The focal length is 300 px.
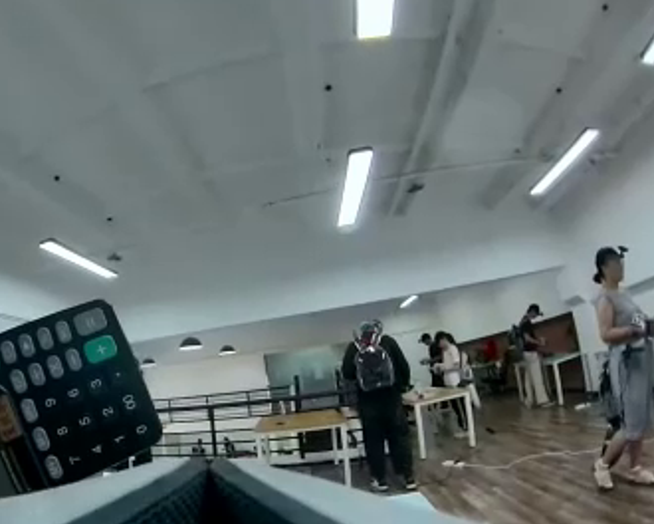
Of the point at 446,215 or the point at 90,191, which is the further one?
the point at 446,215

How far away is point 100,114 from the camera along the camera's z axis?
2.08 meters

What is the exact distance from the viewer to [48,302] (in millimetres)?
2906

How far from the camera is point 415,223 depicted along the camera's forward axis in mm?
5016

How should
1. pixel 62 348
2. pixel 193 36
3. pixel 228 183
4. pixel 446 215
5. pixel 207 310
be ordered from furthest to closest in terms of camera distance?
1. pixel 446 215
2. pixel 207 310
3. pixel 228 183
4. pixel 193 36
5. pixel 62 348

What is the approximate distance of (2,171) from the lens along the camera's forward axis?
1812 mm

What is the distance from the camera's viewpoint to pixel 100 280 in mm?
4117

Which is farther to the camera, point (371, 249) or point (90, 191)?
point (371, 249)

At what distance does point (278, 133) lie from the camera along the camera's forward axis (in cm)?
315.8

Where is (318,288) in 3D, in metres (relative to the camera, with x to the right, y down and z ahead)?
(-0.123, 0.393, 4.528)

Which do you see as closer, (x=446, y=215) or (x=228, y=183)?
(x=228, y=183)

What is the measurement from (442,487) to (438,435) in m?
1.99

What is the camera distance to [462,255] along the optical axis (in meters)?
4.91

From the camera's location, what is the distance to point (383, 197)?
463.4 cm

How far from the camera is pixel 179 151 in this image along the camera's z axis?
9.480ft

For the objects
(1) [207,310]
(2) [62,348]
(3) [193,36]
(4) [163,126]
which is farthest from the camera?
(1) [207,310]

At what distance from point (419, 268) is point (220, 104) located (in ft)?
11.67

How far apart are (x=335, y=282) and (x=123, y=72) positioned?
145.92 inches

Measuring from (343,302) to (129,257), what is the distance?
136.75 inches

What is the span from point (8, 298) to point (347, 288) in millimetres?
4731

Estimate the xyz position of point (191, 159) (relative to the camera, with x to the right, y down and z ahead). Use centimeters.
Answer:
(-143.2, -119.7, 306.1)

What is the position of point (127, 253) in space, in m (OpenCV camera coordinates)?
(-3.085, -0.231, 4.008)

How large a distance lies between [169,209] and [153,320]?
6.029 ft
